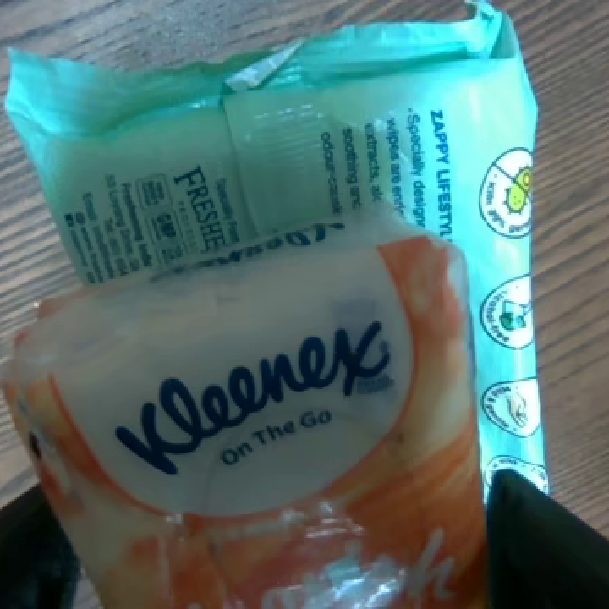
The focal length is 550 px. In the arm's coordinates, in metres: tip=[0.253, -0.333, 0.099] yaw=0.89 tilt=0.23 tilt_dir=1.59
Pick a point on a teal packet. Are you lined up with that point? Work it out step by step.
Teal packet: pixel (200, 154)
Where the gripper would land: (273, 500)
Offset right in the image: about -0.010 m
Offset up in the image: about 0.058 m
Image right, in the arm's axes = (cos(yaw), sin(yaw)) = (cos(0.89), sin(0.89)) = (0.629, 0.777)
Image up, in the arm's axes = (-sin(yaw), cos(yaw)) = (-0.777, 0.629)
Move = offset right * image right + offset up * image up = -0.010 * (0.629, 0.777) + 0.058 * (-0.777, 0.629) = (-0.051, 0.029) m
Target = tip + move = (0.253, -0.333) + (-0.051, 0.029) = (0.202, -0.304) m
Length of the move = sqrt((-0.051)^2 + 0.029^2) = 0.059 m
Lined up (within 0.02 m)? 0.059 >= 0.02, so no
